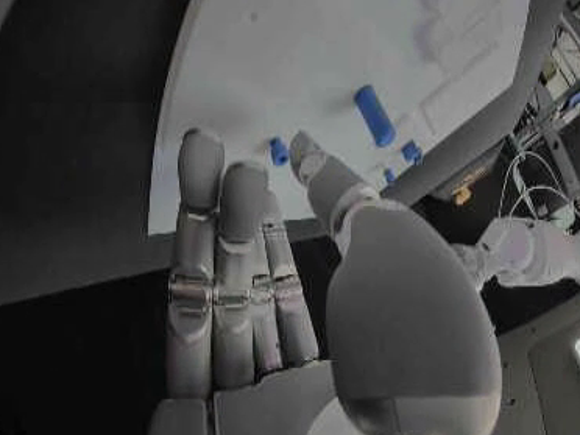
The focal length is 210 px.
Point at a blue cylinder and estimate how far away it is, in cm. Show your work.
Pixel: (365, 99)
Edges: (361, 89), (388, 143)
Span in the image = sqrt((388 - 361)^2 + (143 - 89)^2) = 60 px
Physical span ≈ 4.1 cm
Distance = focal length * physical span / span in the image = 210 * 4.1 / 60 = 14.3 cm
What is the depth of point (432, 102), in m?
0.205
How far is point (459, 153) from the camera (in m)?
0.451
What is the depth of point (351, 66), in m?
0.129
